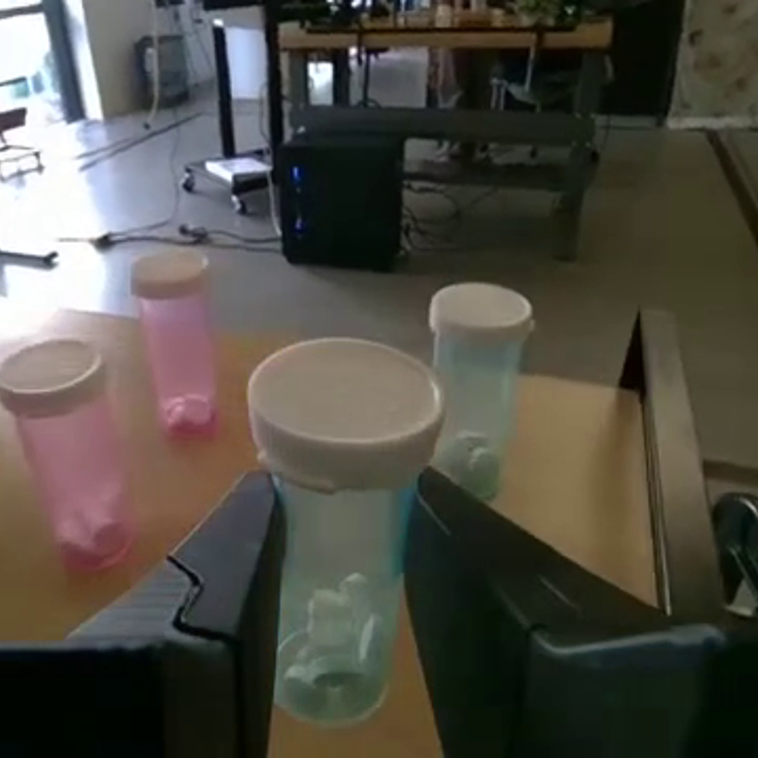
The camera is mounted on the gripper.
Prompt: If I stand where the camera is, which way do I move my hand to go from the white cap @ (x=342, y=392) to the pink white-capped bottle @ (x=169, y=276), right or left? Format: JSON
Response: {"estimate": "left"}

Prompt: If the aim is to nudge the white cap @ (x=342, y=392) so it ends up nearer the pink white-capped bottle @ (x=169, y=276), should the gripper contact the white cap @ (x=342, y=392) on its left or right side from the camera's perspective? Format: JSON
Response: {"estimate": "right"}

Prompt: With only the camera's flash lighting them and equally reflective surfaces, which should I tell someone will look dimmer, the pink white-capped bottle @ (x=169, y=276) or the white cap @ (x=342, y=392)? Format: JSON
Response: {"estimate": "the pink white-capped bottle"}

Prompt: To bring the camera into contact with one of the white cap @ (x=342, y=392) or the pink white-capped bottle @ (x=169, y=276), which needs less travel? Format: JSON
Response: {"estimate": "the white cap"}

